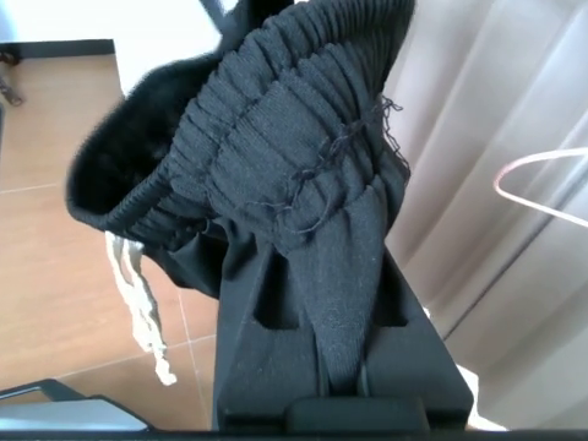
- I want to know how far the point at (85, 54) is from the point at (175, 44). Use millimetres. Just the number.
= 903
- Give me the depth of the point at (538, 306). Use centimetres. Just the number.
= 94.8
